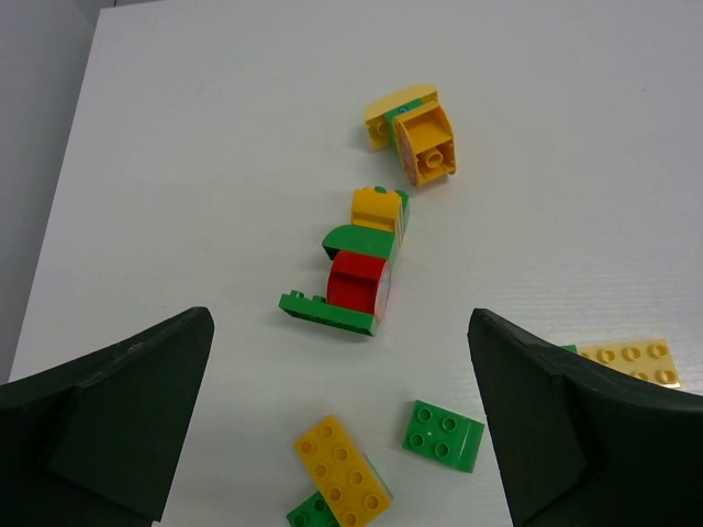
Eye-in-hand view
Only counting the approach direction, the green square brick at (x=441, y=434) is forward of the fingertip plane by 8 millimetres.
The approach-axis offset between the TCP and the yellow block at (x=425, y=92) is 238 millimetres.
Measured at the fingertips, my distance to the yellow-orange lego at (x=349, y=485) is 158 millimetres.
From the hand's current position, the yellow block at (x=425, y=92) is to the right.
Measured against the claw, the green square brick at (x=441, y=434) lies right.
